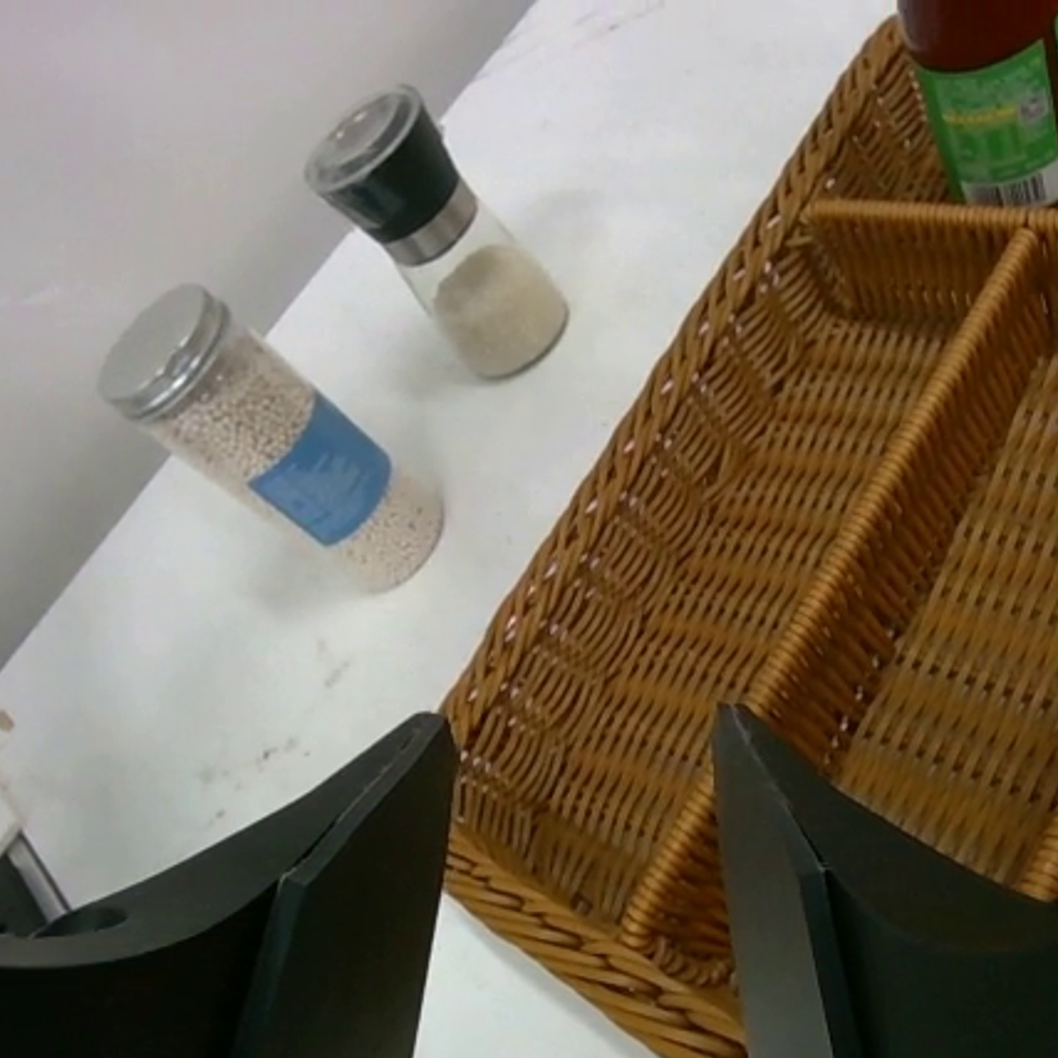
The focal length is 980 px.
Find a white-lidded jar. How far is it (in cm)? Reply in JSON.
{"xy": [189, 372], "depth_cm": 36.4}
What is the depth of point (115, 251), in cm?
64.5
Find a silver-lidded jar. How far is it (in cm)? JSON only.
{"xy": [387, 172], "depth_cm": 40.9}
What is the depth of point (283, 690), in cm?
47.1
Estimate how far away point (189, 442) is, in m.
0.383
